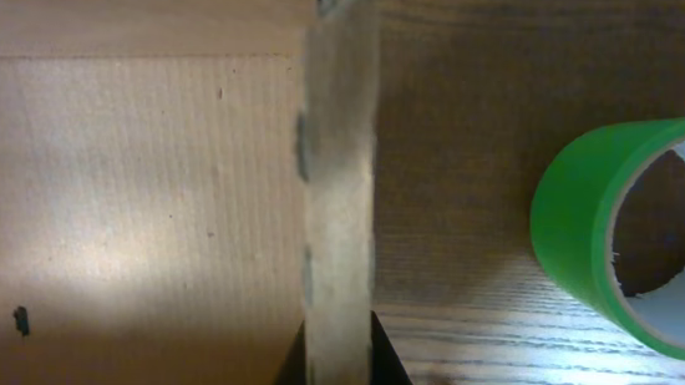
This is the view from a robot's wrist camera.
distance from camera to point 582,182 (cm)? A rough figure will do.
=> It's roughly 15 centimeters from the lens.
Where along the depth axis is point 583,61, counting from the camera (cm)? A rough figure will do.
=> Estimated at 18 centimeters.
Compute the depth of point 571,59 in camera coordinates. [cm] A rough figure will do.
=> Around 18 centimeters.
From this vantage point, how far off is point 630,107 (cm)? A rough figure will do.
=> 18 centimeters.
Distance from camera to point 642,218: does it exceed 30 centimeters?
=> nope
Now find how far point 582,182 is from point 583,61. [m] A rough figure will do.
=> Around 0.07 meters.
